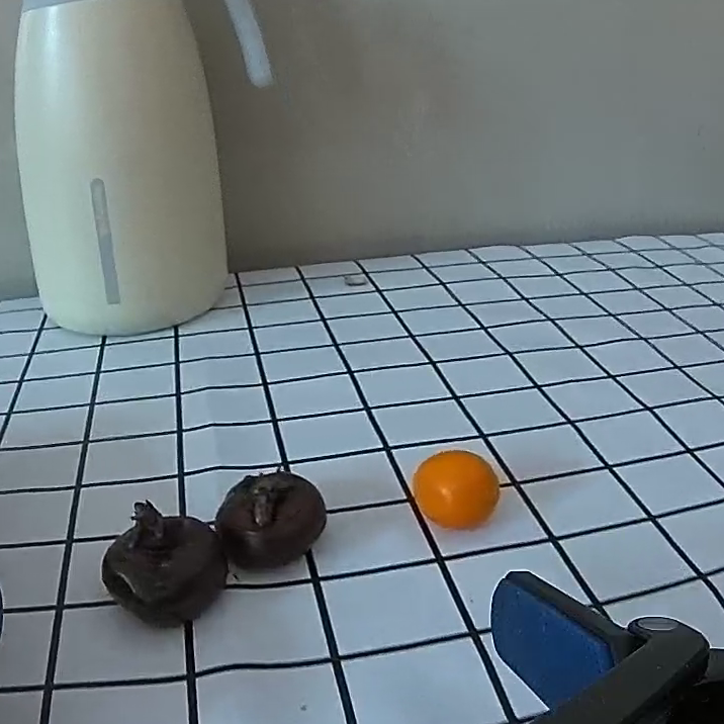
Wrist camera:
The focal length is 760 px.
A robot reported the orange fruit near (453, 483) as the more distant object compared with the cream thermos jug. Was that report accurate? No.
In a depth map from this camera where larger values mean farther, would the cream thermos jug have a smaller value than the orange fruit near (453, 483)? No.
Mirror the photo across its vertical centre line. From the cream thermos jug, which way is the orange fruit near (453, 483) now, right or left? Left.
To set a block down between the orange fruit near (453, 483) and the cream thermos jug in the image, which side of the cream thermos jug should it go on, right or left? Right.
